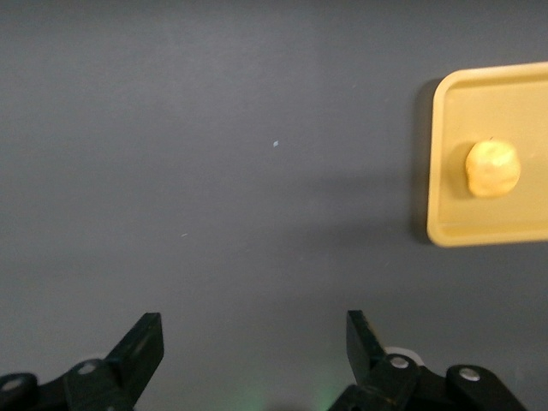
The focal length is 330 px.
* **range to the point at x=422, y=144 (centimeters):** 51.0
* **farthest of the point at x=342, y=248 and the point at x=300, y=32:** point at x=342, y=248
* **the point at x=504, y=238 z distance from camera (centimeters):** 53.5
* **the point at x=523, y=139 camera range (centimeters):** 50.0
